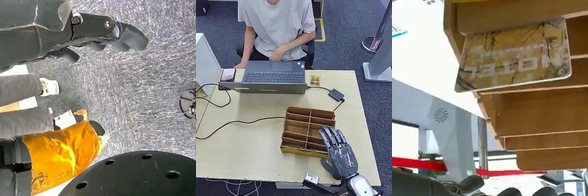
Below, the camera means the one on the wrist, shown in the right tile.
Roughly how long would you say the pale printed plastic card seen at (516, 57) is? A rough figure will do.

56 mm

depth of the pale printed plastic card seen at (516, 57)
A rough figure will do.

126 mm

